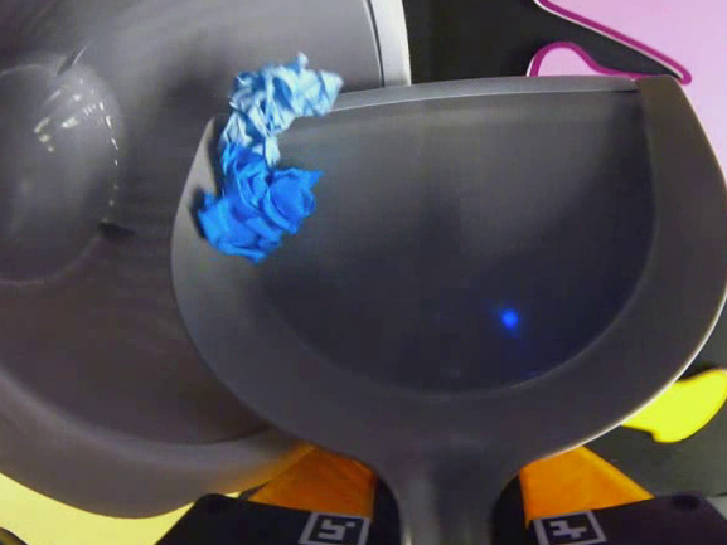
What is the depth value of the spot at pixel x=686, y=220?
107 millimeters
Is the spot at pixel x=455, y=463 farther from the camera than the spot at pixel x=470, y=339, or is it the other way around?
the spot at pixel x=470, y=339
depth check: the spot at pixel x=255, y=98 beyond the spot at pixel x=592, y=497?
yes
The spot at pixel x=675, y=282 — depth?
105 millimeters
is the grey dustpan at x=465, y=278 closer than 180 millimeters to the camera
yes
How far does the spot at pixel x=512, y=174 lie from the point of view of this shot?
138 millimeters
